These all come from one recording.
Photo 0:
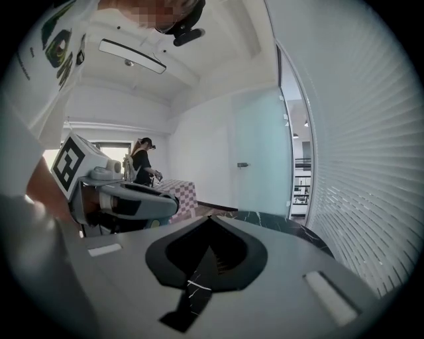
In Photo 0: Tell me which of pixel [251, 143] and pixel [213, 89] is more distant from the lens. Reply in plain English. Pixel [213, 89], it's more distant.
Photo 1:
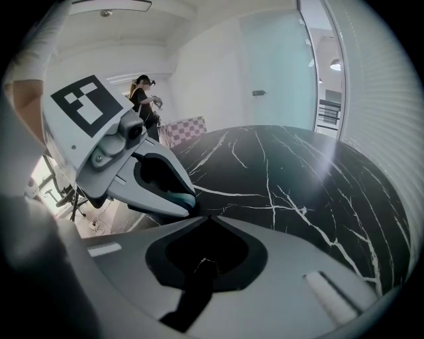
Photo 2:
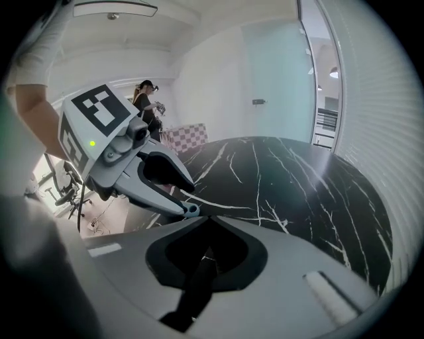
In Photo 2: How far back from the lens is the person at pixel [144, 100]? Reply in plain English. That's 1.05m.
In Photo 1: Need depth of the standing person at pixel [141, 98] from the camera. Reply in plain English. 0.99m or so.
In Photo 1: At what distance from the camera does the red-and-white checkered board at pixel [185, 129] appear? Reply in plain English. Approximately 1.39m.
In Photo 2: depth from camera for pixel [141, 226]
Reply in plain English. Pixel [141, 226] sits about 0.16m away.
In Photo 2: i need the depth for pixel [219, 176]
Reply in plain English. Close to 0.29m.
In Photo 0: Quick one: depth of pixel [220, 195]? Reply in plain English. About 2.18m from the camera.
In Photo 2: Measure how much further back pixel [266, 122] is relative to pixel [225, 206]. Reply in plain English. Estimated 1.26m.
